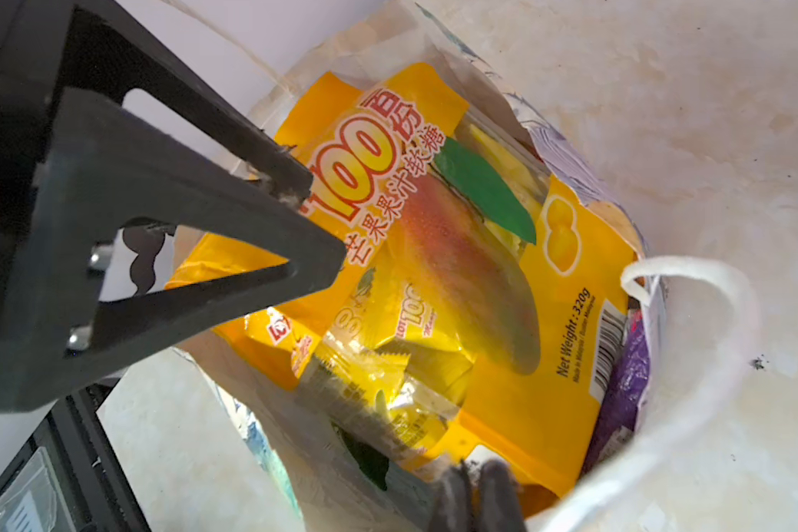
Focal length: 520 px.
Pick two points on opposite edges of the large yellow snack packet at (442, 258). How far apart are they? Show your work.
Real size: about 13.8 cm
Edge pixels: (380, 450), (488, 118)
Size in pixels = sqrt((488 - 380)^2 + (450 - 118)^2) = 349 px
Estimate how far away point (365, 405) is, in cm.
18.2
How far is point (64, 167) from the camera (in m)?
0.094
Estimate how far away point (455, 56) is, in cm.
25.7
